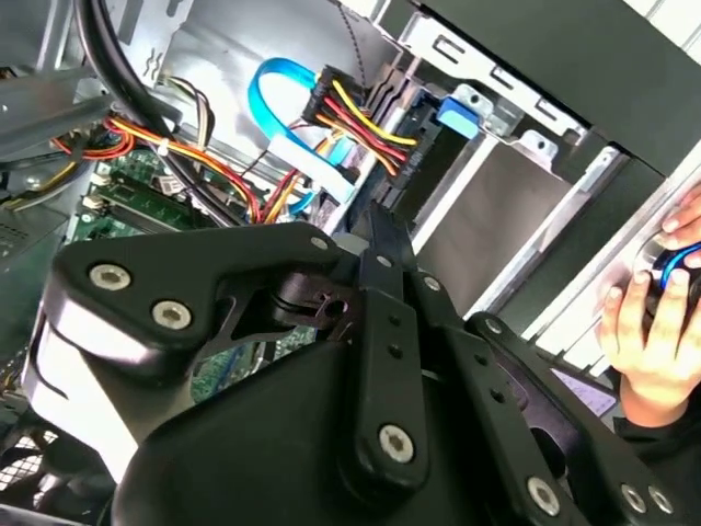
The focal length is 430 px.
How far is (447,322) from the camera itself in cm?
11.1

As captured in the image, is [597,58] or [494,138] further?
[494,138]

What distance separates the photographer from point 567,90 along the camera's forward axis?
0.15 meters

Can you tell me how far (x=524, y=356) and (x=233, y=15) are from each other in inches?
11.26

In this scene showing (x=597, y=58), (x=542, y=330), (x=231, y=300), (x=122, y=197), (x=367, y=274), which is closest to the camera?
(x=231, y=300)

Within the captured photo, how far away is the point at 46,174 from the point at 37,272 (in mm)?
77

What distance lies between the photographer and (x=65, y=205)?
1.116 feet

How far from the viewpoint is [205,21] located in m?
0.29

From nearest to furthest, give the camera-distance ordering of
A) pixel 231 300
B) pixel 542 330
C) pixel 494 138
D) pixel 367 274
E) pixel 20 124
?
pixel 231 300, pixel 367 274, pixel 494 138, pixel 20 124, pixel 542 330

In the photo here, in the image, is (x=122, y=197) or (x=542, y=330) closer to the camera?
(x=122, y=197)

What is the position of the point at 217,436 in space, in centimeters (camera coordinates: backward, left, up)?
(-6.1, 1.9, -2.5)

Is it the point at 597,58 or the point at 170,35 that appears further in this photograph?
the point at 170,35

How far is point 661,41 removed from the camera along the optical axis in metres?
0.15

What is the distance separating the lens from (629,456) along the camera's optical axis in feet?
0.29

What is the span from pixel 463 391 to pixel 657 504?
40 millimetres

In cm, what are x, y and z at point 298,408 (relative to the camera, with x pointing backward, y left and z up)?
(-7.2, 0.8, -2.4)

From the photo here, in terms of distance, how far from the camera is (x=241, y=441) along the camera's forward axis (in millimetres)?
62

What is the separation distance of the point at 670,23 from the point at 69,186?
1.503ft

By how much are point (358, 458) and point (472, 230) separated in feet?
0.82

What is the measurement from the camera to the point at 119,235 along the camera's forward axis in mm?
345

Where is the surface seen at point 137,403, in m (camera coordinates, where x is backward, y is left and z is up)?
(-0.068, 0.034, -0.023)

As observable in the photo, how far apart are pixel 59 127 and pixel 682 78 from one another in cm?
28.7

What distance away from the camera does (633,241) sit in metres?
0.38
